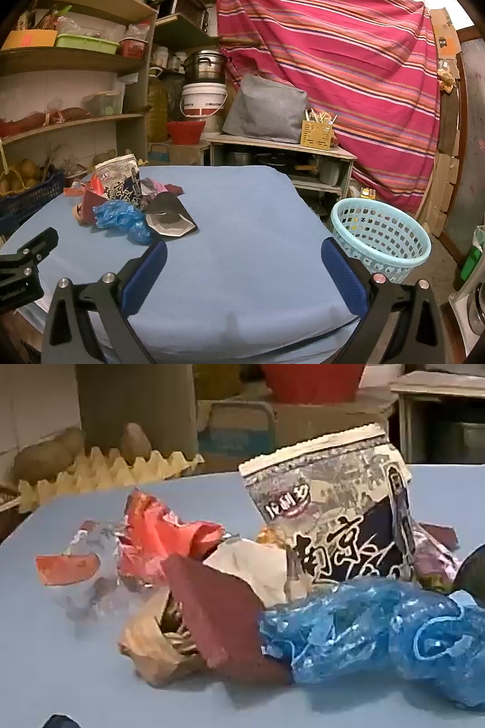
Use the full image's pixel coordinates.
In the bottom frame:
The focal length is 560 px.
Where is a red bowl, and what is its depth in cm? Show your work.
Position in the image: (312, 365)
Opposite edges: (262, 370), (366, 365)
Span in pixels = sqrt((366 - 262)**2 + (370 - 365)**2) = 104 px
True span ~ 18.5 cm
Depth = focal length * true span / span in pixels = 560 * 18.5 / 104 = 99.6 cm
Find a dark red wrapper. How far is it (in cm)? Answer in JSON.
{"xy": [213, 613], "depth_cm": 28.5}
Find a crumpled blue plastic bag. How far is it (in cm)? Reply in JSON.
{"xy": [394, 640], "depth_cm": 26.1}
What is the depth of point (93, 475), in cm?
87.6
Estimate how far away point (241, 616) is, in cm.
29.8
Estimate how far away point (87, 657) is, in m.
0.328
